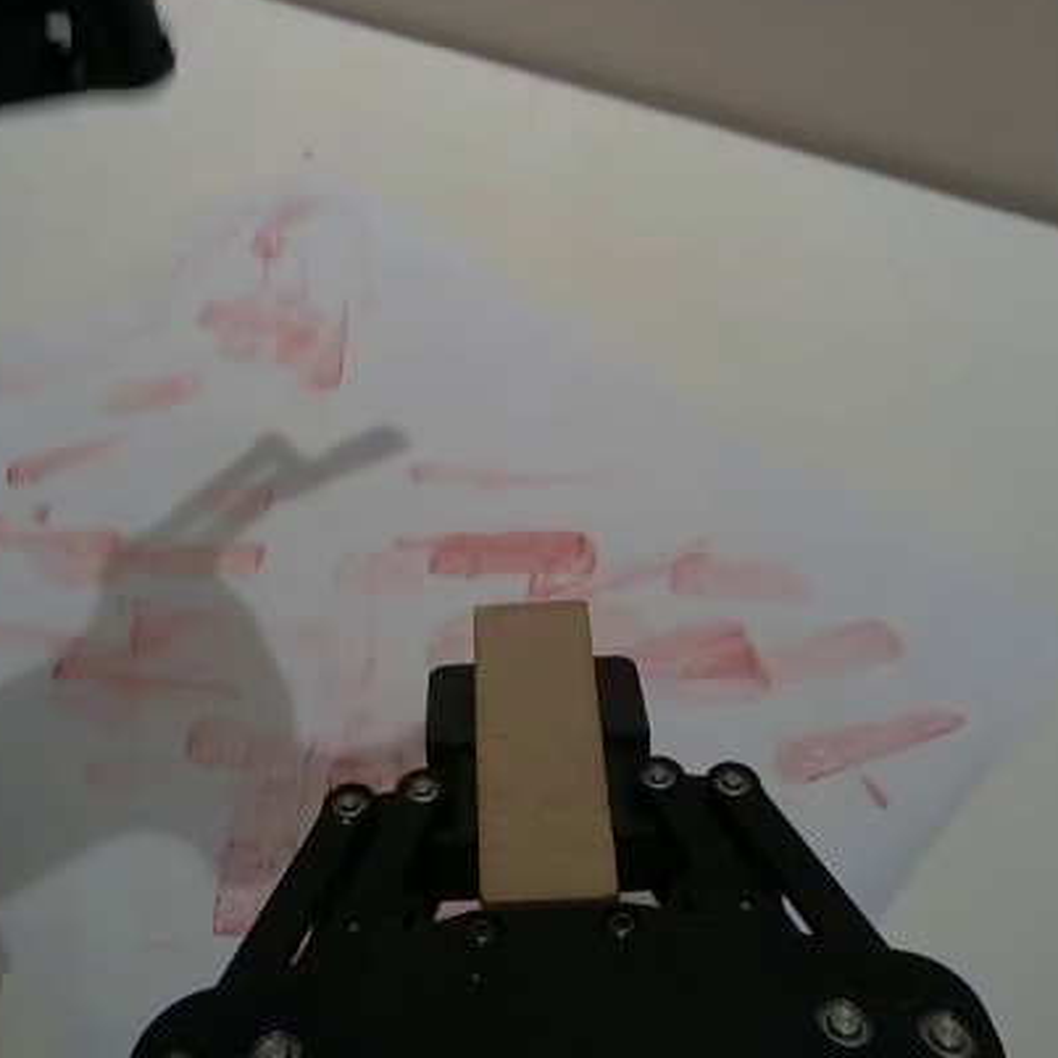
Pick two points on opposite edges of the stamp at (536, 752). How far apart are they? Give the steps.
Real span ≈ 1.7 cm
Endpoints: (476, 755), (600, 749)
Span in the image = √((600 − 476)² + (755 − 749)²) = 124 px
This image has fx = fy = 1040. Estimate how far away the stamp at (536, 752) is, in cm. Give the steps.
Depth = focal length × real span ÷ span in the image = 1040 × 1.7 ÷ 124 = 14.3 cm
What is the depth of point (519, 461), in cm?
28.7
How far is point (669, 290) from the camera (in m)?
0.33
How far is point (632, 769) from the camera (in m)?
0.14
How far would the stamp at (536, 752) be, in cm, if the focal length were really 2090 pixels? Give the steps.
Depth = focal length × real span ÷ span in the image = 2090 × 1.7 ÷ 124 = 28.7 cm
